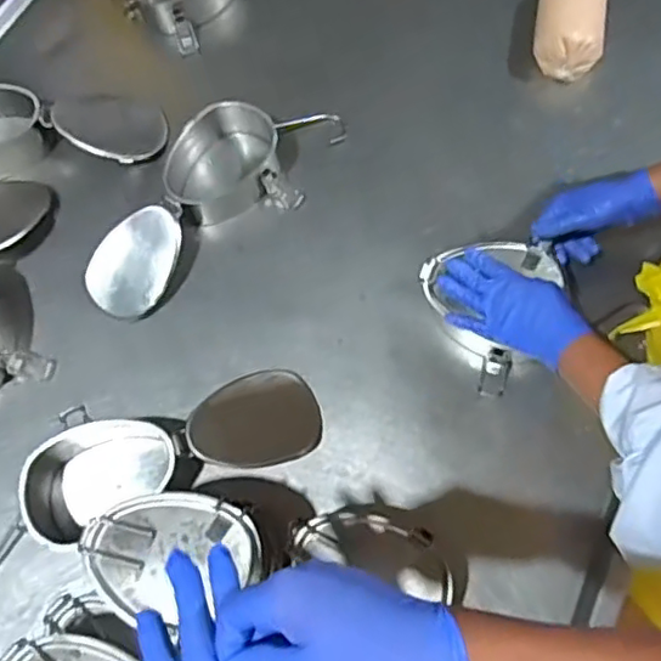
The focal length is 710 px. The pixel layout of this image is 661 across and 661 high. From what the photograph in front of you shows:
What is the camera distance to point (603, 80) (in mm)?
951

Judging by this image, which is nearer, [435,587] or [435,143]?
[435,587]

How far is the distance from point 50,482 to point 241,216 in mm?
396

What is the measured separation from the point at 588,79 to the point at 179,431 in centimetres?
71.6

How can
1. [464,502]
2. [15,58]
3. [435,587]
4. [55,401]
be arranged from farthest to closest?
[15,58]
[55,401]
[464,502]
[435,587]

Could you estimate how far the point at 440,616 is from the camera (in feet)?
1.325

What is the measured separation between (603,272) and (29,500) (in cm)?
70.1

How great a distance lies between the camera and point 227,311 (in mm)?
892

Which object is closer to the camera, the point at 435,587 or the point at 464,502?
the point at 435,587

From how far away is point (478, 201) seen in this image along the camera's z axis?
898mm

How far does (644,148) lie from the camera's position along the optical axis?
878 mm

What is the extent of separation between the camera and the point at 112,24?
1135 millimetres

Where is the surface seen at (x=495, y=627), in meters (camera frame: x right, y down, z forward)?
(0.093, 0.166, 0.401)

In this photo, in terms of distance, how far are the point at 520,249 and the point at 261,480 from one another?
0.394 metres

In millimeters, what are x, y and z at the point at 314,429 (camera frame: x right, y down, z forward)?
(-16, 111, 816)

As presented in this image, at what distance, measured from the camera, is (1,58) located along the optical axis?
1.089 m

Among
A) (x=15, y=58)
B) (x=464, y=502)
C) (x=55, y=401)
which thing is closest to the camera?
(x=464, y=502)

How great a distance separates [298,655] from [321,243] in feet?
1.892

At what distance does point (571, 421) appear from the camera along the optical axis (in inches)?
31.22

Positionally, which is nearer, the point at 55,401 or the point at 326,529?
the point at 326,529

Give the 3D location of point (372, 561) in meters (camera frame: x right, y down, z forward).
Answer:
(0.043, 0.226, 0.707)

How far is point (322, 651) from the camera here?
40.8 cm

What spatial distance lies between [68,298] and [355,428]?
0.401 metres
